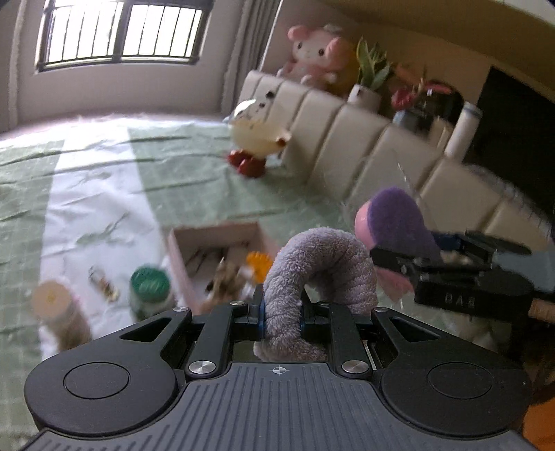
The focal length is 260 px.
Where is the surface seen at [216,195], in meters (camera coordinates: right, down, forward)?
(-0.176, -0.098, 0.725)

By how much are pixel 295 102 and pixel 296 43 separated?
53.1 centimetres

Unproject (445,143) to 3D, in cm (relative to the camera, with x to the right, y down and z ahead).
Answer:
(53.6, -27.5, 67.7)

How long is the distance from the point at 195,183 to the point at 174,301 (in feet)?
1.51

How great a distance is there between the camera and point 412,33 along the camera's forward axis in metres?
0.93

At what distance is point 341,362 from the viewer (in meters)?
0.06

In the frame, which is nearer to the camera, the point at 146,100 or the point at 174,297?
the point at 174,297

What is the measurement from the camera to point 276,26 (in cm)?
109.2

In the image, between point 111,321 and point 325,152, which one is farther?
point 325,152

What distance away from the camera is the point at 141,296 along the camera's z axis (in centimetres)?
33.6

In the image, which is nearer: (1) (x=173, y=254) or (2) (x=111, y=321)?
(2) (x=111, y=321)

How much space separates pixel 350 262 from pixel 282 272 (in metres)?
0.03

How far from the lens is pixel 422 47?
2.997 ft

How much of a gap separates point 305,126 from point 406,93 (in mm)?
388

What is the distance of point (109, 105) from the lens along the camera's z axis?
1.52 m

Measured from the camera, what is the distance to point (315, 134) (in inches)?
34.01

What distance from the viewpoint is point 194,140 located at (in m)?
1.01
